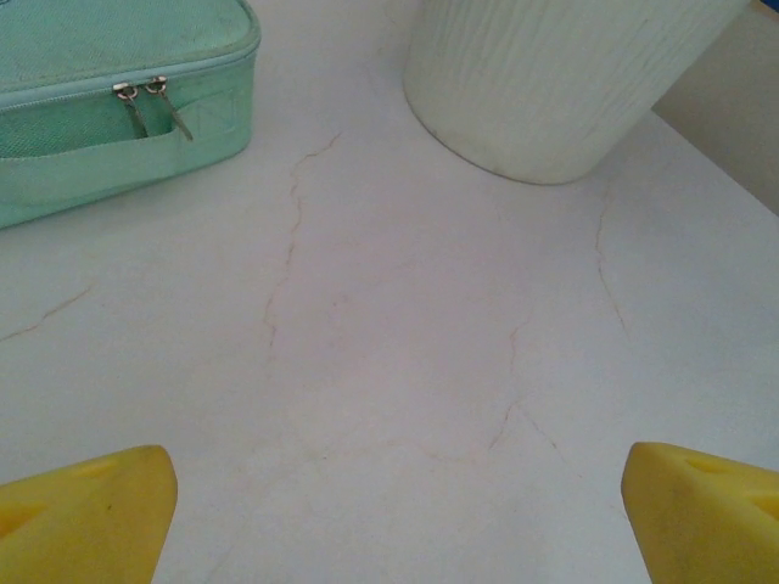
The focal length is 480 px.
(1) In the image, to point at the mint green zipped case at (x=97, y=110), up or down for the end effector?
Solution: The answer is up.
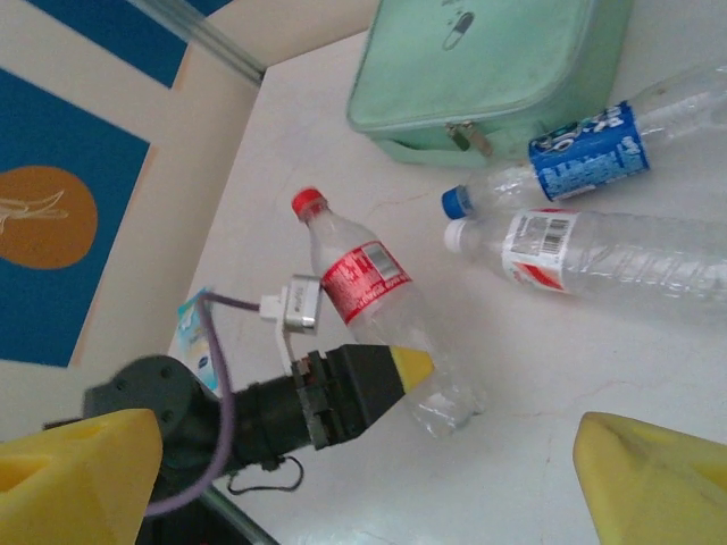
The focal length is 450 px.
(2) In the image, to point at the mint green case at (x=477, y=68), up or down for the end effector?
Solution: The answer is up.
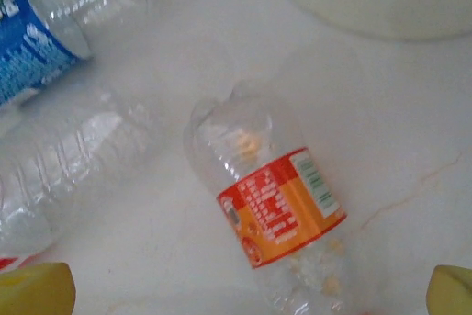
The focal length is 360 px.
(3) In the image, to point at the blue-labelled bottle at (x=9, y=61), up or down for the end effector?
Solution: The answer is up.
